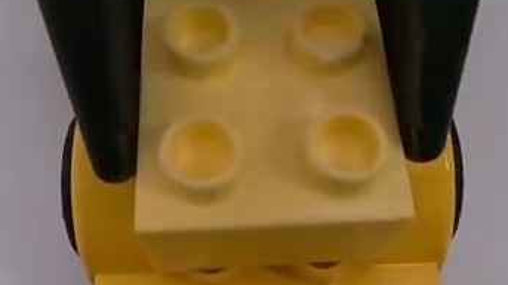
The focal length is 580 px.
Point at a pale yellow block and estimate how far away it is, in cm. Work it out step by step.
Location: (262, 92)
Edge pixels: (140, 126), (394, 116)
Size in the image = √((394 - 140)² + (126 - 116)²) = 254 px
Actual size ≈ 3.3 cm
Distance = focal length · actual size / size in the image = 580 · 3.3 / 254 = 7.5 cm
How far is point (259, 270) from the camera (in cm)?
8.7
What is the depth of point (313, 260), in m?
0.079
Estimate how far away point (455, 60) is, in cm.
6.7
